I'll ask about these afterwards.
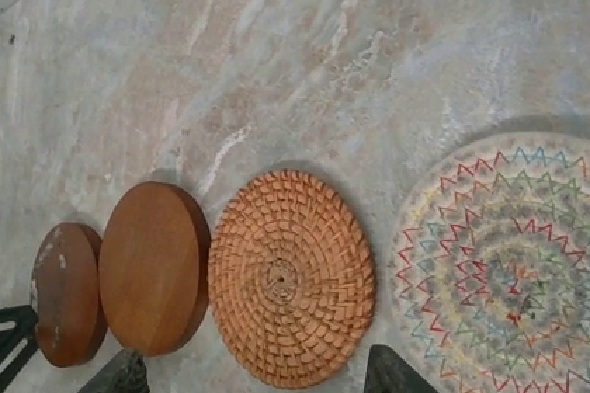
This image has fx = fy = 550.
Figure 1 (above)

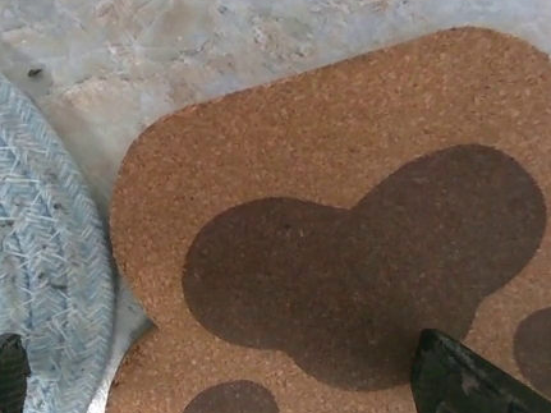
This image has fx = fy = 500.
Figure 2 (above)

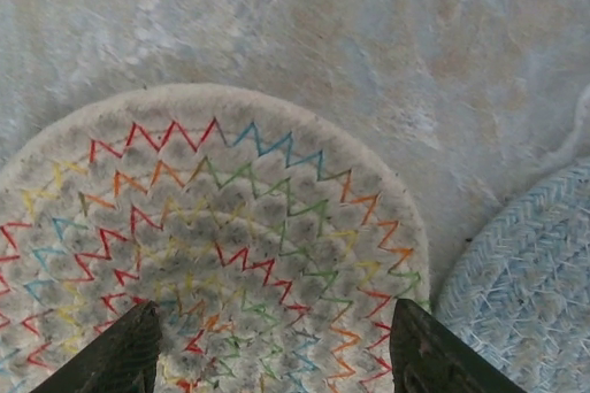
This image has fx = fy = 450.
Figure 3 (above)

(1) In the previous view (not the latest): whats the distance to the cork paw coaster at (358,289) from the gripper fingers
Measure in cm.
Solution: 3.1
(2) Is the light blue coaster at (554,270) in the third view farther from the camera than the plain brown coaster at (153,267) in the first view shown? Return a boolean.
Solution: false
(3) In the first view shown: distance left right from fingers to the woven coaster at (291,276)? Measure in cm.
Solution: 2.0 to the right
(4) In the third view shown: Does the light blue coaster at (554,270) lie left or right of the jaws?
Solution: right
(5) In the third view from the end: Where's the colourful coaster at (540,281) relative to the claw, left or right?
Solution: right
